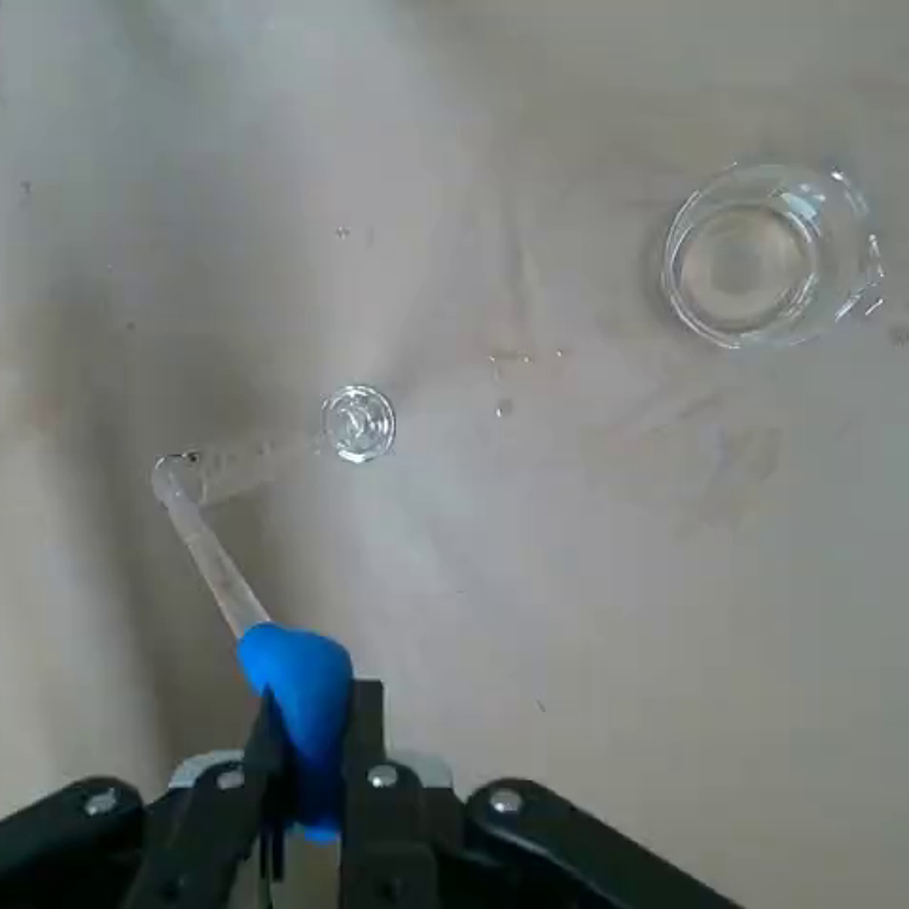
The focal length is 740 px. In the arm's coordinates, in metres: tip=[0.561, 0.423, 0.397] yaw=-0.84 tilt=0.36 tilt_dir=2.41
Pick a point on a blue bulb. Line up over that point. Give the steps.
Blue bulb: pixel (294, 678)
Where the gripper would land: (551, 452)
Error right in the picture ≈ 0.002 m
Error up in the picture ≈ 0.017 m (measured in the arm's xy plane; from this camera angle, the point appears below the landing spot)
Picture right, in the arm's axes = (cos(yaw), sin(yaw)) = (cos(-0.84), sin(-0.84)) = (0.667, -0.745)
Picture up, in the arm's axes = (-sin(yaw), cos(yaw)) = (0.745, 0.667)
Move = error right × picture right + error up × picture up = 0.002 × (0.667, -0.745) + 0.017 × (0.745, 0.667) = (0.014, 0.010) m
New position = tip + move = (0.561, 0.423) + (0.014, 0.010) = (0.575, 0.433) m
Length of the move = √(0.014² + 0.010²) = 0.017 m
Lined up to begin with (within 0.02 m)? 0.017 < 0.02, so yes
